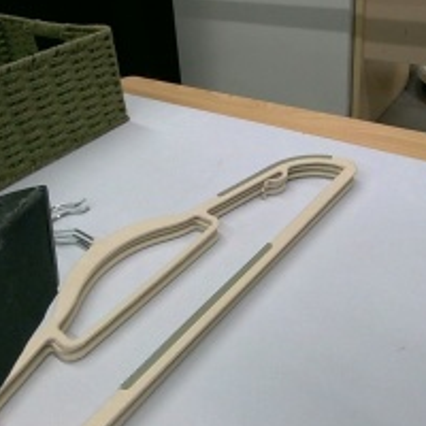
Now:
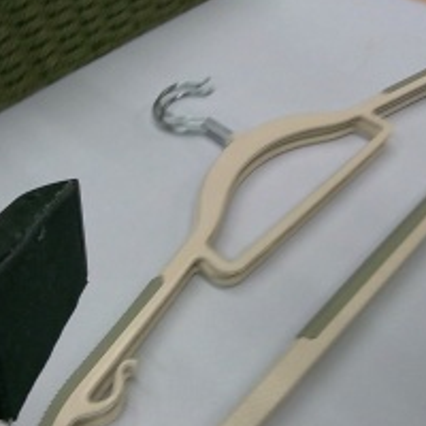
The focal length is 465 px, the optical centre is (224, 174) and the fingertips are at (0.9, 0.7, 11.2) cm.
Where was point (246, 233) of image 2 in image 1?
[94, 316]
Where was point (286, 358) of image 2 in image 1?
[104, 407]
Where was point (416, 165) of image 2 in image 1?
[241, 249]
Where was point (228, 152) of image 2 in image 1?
[88, 253]
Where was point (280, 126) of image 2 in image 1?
[132, 229]
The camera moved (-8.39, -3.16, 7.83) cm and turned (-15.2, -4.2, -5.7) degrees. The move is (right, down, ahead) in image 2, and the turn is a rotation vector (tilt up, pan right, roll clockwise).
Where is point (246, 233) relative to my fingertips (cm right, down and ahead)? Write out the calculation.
In image 1: (94, 316)
Lens distortion: small
Corrected for the turn = (94, 316) rotated by (15.2, 4.2, 5.7) degrees = (128, 176)
Parallax in x = 128 - 246 = -118 px
Pixels from centre = 128 - 224 = -96 px
Depth = (focal length * move right - pixels from centre * move ahead) / parallax = (465 * (-8.39) - (-96) * 7.83) / (-118) = (-3901.35 - (-751.68)) / (-118) = -3149.67 / (-118) = 26.7 cm
Right of the camera = (x - centre x) * depth / focal length = (246 - 224) * 26.7 / 465 = 1.3 cm
Down from the camera = (y - centre y) * depth / focal length = (233 - 174) * 26.7 / 465 = 3.4 cm
Offset = (right, down, depth) - fingertips = (1.3, 3.4, 26.7) - (0.9, 0.7, 11.2) = (0.4, 2.7, 15.5) cm
Between the fingers? no
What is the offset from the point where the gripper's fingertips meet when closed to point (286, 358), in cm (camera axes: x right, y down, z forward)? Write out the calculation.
In image 1: (104, 407)
Lens distortion: small
Corrected for the turn = (104, 407) rotated by (15.2, 4.2, 5.7) degrees = (134, 256)
Parallax in x = 134 - 286 = -152 px
Pixels from centre = 134 - 224 = -90 px
Depth = (focal length * move right - pixels from centre * move ahead) / parallax = (465 * (-8.39) - (-90) * 7.83) / (-152) = (-3901.35 - (-704.7)) / (-152) = -3196.65 / (-152) = 21.0 cm
Right of the camera = (x - centre x) * depth / focal length = (286 - 224) * 21.0 / 465 = 2.8 cm
Down from the camera = (y - centre y) * depth / focal length = (358 - 174) * 21.0 / 465 = 8.3 cm
Offset = (right, down, depth) - fingertips = (2.8, 8.3, 21.0) - (0.9, 0.7, 11.2) = (1.9, 7.6, 9.8) cm
Between the fingers? no
